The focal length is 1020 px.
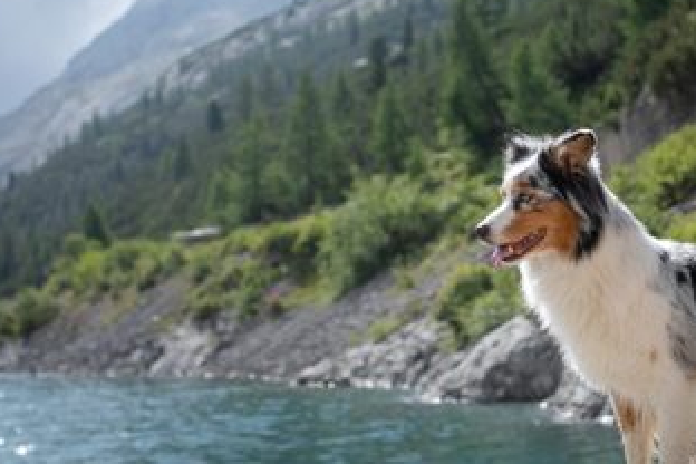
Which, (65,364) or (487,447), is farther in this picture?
(65,364)

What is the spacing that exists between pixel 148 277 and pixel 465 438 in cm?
5127

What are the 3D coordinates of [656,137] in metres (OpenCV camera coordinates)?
(12.45, -3.80, 39.95)

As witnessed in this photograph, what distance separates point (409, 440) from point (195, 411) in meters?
10.7

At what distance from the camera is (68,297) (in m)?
75.8

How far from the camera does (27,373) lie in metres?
59.7

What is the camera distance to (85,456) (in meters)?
22.7

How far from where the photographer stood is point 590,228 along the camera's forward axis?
5.79 metres

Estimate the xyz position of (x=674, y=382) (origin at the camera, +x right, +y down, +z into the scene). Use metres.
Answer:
(1.86, 0.86, 5.72)

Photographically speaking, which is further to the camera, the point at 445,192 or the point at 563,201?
the point at 445,192

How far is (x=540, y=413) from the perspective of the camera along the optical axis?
77.1 feet

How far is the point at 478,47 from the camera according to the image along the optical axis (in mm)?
67412

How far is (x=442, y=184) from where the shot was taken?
59.3m

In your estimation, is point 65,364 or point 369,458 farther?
point 65,364

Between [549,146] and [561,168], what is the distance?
155 mm

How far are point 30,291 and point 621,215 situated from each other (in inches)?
3080

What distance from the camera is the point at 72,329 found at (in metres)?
68.2

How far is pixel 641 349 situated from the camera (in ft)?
18.9

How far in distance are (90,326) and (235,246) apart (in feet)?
34.0

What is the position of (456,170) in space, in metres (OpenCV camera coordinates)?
(6.58, -3.72, 61.22)

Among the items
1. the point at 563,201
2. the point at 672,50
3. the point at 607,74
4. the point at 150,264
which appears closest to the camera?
the point at 563,201

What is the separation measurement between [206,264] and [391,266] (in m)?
18.3

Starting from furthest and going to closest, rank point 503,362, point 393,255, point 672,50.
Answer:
point 393,255 → point 672,50 → point 503,362
